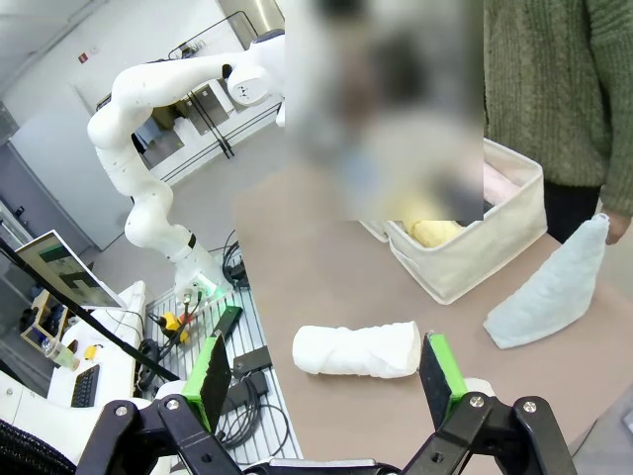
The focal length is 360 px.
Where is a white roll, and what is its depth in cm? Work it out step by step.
Pixel: (356, 348)
Edges: (355, 330), (357, 375)
Span in the image = sqrt((357 - 355)^2 + (375 - 330)^2) = 45 px
Actual span ≈ 7.4 cm
Depth = focal length * actual span / span in the image = 360 * 7.4 / 45 = 59.2 cm
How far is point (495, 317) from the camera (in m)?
0.517
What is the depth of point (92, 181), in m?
3.789
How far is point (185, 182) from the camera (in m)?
4.265
